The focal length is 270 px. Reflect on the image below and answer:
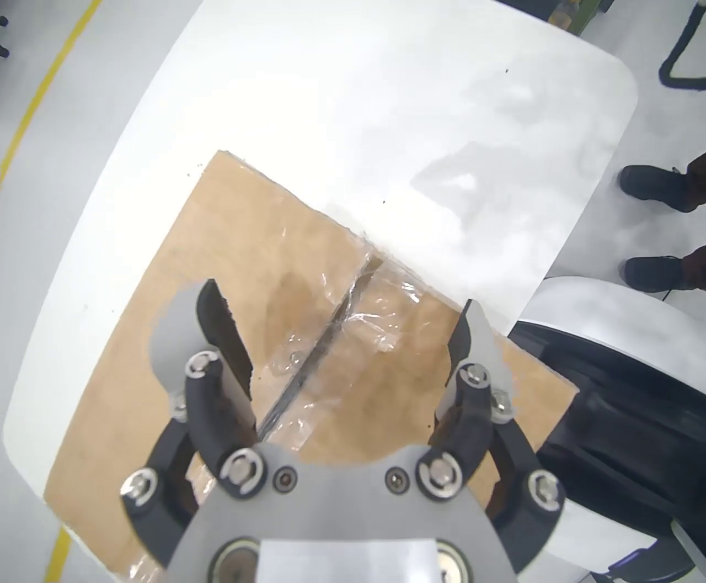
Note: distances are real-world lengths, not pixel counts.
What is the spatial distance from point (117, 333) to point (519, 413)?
251 mm

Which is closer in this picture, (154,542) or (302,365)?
(154,542)

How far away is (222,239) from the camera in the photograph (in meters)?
0.158

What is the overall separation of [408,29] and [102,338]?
0.592 m

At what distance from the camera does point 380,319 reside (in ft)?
0.444

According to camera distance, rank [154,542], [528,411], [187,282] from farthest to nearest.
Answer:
[187,282] → [528,411] → [154,542]

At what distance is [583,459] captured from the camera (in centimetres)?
52.3

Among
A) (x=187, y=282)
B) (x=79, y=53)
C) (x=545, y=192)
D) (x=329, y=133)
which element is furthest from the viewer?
(x=79, y=53)

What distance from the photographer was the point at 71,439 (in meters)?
0.184

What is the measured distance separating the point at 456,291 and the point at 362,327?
19.3cm

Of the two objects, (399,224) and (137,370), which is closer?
(137,370)

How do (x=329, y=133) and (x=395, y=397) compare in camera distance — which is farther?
(x=329, y=133)

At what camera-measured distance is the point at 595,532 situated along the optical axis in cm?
46.5

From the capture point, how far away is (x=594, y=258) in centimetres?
79.2

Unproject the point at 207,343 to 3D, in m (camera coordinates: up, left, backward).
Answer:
(-0.017, 0.047, -0.089)

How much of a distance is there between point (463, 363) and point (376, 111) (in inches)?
12.94

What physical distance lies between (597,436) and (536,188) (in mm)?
584

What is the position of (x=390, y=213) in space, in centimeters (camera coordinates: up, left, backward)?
(9.3, -5.4, -30.7)

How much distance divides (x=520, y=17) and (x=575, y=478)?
31.71 inches

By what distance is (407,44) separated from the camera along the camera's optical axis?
0.306 metres

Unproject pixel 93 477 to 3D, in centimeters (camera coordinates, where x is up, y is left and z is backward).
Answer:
(-13.9, 18.9, -18.1)

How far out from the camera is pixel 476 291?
0.949ft

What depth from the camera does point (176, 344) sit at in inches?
3.38
